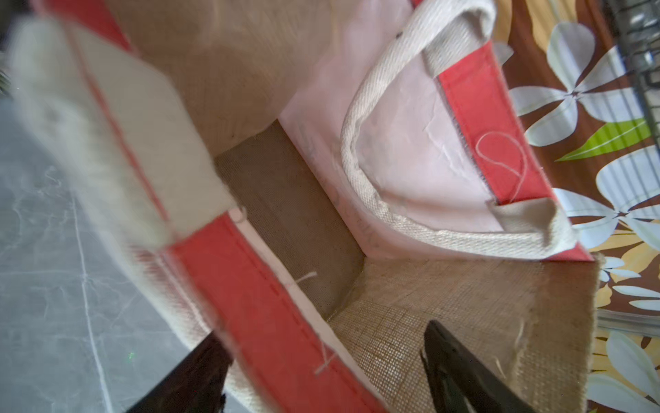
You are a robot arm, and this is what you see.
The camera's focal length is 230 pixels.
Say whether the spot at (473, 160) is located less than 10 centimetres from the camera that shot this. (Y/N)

N.

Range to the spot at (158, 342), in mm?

Approximately 213 millimetres.

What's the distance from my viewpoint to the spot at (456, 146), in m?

Approximately 0.154 metres.

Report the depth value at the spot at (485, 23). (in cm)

Approximately 11.9 centimetres.

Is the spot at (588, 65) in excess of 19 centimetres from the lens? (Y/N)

Y.

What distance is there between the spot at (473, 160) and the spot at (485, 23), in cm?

Approximately 7.0 centimetres.

